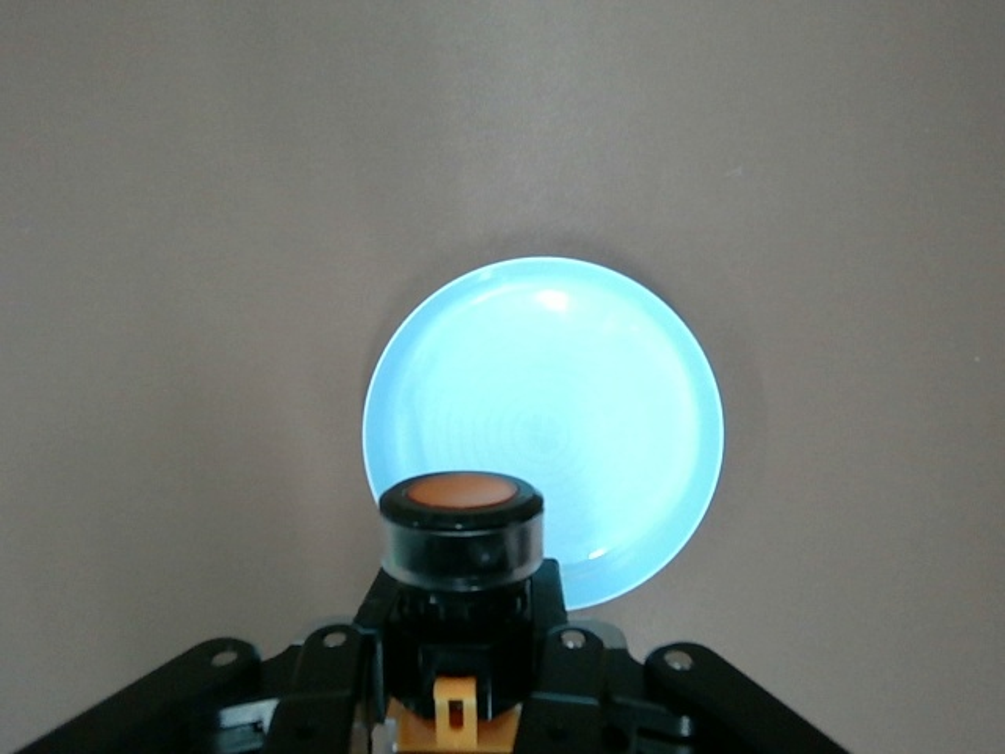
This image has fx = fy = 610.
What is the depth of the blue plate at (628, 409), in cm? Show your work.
Physical size ≈ 18.4 cm
Edge pixels: (398, 330), (709, 504)
Size in the image = √((709 − 398)² + (504 − 330)²) = 356 px
Depth = focal length × physical size / size in the image = 610 × 18.4 / 356 = 31.5 cm
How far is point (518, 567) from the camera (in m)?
0.12
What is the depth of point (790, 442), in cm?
33.1
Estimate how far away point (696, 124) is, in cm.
31.3
